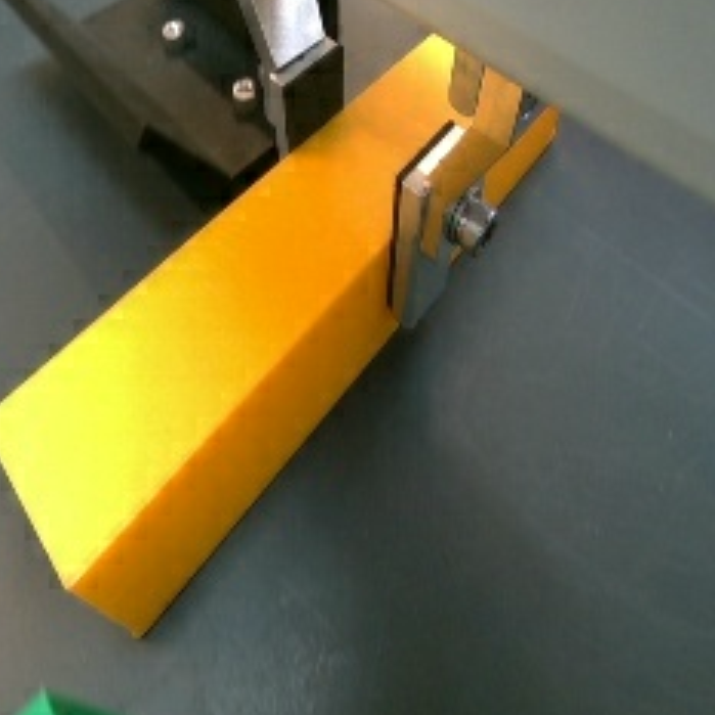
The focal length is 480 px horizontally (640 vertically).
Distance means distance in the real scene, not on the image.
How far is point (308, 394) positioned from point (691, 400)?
11.6 cm

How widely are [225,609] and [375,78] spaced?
17.7 cm

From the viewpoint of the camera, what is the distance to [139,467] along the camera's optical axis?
0.306 feet

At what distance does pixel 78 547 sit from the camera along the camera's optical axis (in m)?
0.086

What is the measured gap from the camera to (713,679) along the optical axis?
0.116m

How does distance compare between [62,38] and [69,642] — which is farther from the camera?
[62,38]

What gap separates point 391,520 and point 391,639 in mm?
22

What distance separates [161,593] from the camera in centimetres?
11.0

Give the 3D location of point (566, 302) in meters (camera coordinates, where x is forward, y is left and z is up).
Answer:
(0.163, -0.070, 0.014)

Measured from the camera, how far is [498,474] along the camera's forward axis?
0.136 meters

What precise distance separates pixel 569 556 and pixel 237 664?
8.6 centimetres

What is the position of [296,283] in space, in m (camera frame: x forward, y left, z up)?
(0.113, 0.015, 0.013)

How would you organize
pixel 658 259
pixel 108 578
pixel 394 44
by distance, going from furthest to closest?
pixel 394 44, pixel 658 259, pixel 108 578

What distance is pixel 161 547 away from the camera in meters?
0.100

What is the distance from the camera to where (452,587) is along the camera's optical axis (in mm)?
122

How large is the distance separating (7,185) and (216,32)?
4.03 inches

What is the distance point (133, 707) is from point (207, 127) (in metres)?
0.151

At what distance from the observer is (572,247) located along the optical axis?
0.569 feet

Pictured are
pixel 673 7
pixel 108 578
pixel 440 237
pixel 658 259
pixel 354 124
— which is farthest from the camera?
pixel 658 259

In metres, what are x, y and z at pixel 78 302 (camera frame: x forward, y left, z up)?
(0.156, 0.094, 0.014)

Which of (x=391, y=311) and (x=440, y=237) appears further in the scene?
(x=391, y=311)

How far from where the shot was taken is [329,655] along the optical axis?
0.375 feet

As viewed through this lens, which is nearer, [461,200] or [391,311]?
[461,200]
